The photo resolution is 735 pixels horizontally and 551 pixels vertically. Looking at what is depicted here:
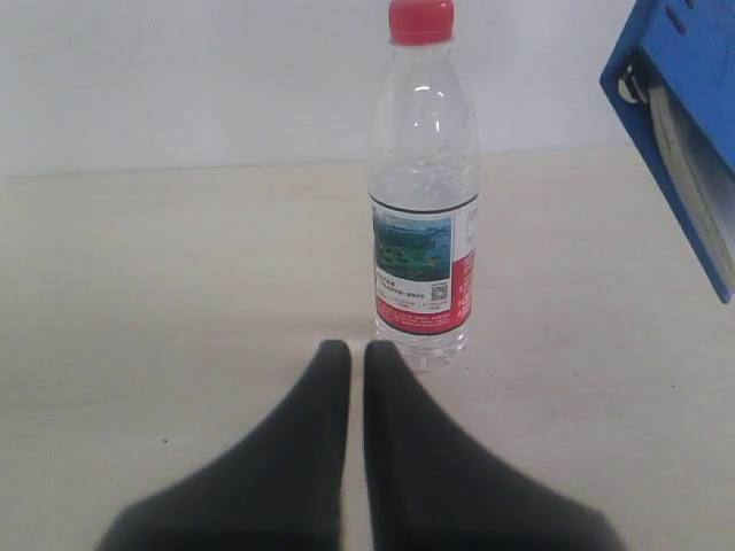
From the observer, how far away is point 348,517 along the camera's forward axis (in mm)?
307

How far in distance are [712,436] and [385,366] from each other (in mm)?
310

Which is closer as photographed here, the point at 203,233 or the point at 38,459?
the point at 38,459

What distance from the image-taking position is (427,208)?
0.319 m

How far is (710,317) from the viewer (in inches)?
16.38

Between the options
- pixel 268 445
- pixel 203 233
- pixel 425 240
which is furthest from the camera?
pixel 203 233

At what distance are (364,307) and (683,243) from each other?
0.947ft

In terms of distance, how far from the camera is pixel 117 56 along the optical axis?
63.9 cm

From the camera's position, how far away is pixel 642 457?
319mm

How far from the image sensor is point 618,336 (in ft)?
1.332

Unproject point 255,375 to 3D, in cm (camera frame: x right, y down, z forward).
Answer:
(-7.8, 8.9, 40.1)

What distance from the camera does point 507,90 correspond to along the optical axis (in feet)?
2.168

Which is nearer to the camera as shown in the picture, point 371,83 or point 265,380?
point 265,380

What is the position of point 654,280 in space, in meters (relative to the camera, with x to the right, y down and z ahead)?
(0.233, 0.025, 0.460)

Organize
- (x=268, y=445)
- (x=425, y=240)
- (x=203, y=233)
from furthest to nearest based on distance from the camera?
(x=203, y=233) > (x=425, y=240) > (x=268, y=445)

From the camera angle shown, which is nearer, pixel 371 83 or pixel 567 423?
pixel 567 423

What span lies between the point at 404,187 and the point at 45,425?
285 millimetres

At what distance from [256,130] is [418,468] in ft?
2.164

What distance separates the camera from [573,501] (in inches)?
11.89

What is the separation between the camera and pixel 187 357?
16.67 inches

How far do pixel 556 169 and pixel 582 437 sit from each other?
15.35 inches

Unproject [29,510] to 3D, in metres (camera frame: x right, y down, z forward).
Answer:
(-0.191, 0.148, 0.323)

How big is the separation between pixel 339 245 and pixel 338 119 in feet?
0.672
